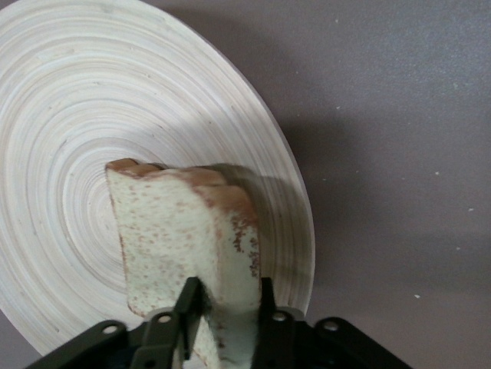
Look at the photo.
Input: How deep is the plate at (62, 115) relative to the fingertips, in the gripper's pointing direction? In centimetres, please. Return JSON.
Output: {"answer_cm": 6.4}
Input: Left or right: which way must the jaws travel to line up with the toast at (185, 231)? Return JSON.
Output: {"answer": "left"}
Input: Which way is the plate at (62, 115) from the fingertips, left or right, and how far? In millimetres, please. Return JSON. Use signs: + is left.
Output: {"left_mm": 123}
